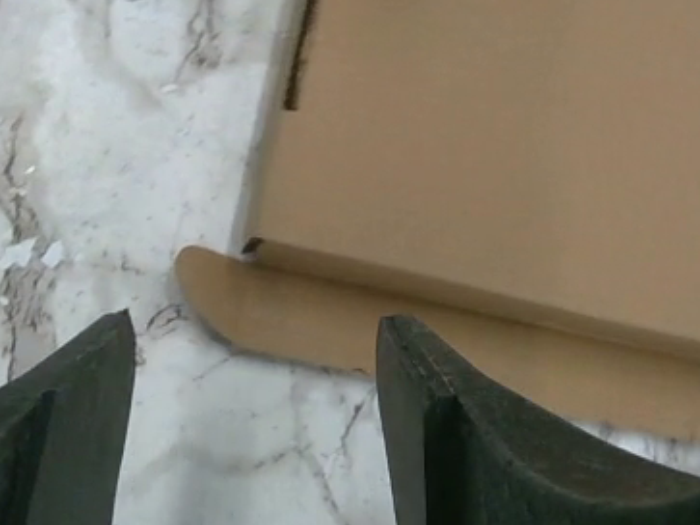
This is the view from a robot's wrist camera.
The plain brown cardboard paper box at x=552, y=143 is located 5.4 in from the end effector's fingertips.
